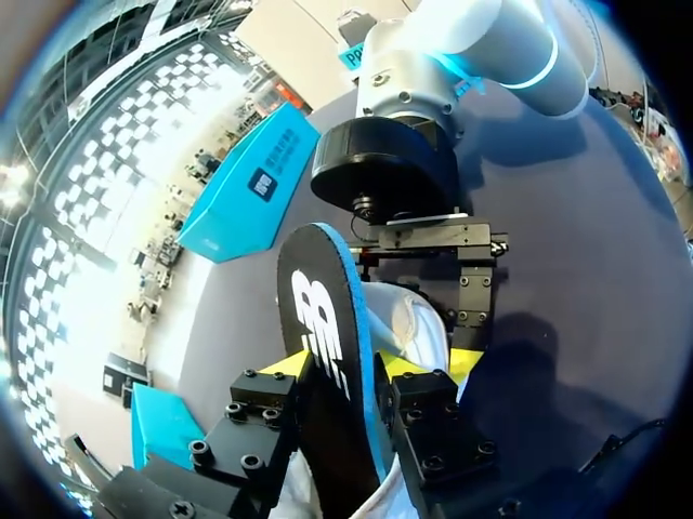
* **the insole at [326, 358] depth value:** 3.8 in
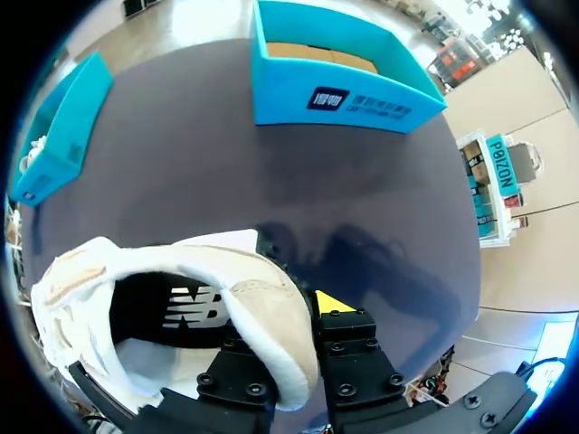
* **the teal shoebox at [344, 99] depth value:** 9.8 in
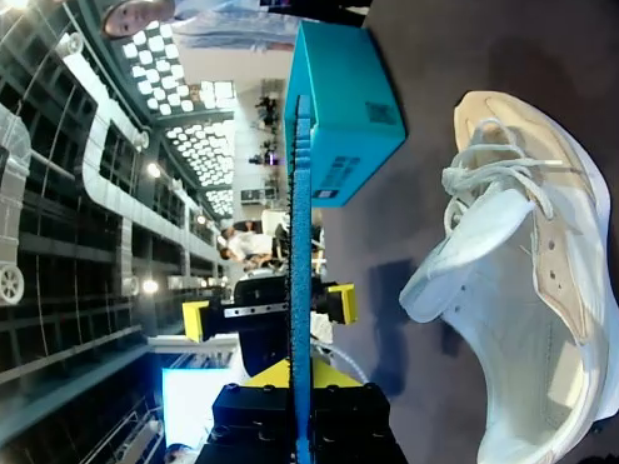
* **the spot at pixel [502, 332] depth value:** 5.2 in
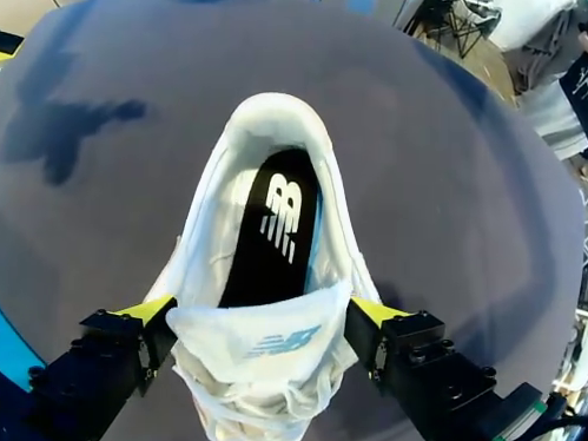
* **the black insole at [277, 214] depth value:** 6.7 in
